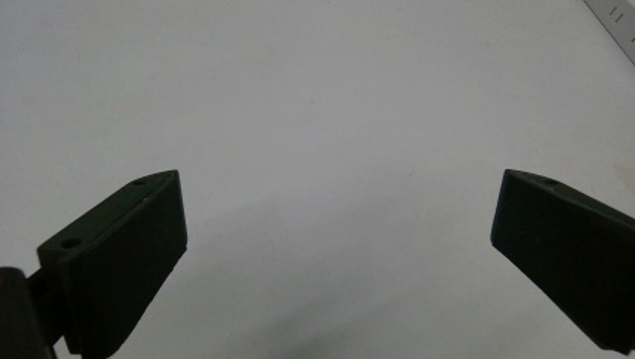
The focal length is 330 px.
- Which one's nearer, the surface at (334, 168) or the surface at (111, 83)?
- The surface at (334, 168).
- Tell me the depth offset from the surface at (252, 343) to the surface at (190, 30).
- 12.1 cm.
- depth of the surface at (376, 247)
- 15.9 cm.
- How much distance separates the camera from the surface at (301, 205)?
- 17.0 cm.
